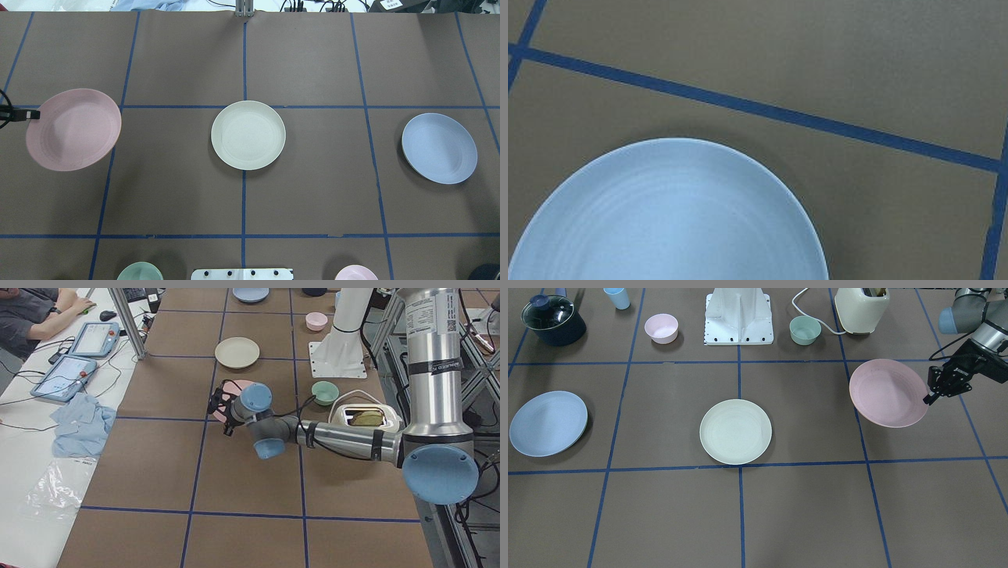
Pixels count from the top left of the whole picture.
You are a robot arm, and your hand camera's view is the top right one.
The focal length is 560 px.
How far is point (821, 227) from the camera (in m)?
0.423
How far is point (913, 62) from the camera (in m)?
0.453
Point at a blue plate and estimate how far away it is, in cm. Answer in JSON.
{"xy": [667, 266], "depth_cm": 41.4}
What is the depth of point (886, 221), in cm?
42.2
